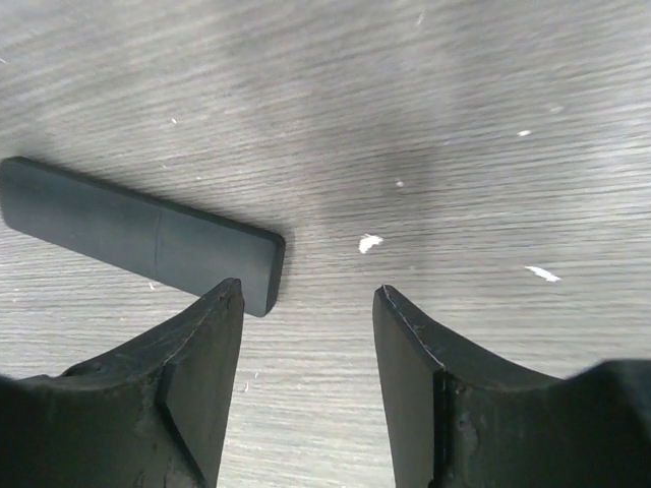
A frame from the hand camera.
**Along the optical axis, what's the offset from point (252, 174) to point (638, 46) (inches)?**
-2.1

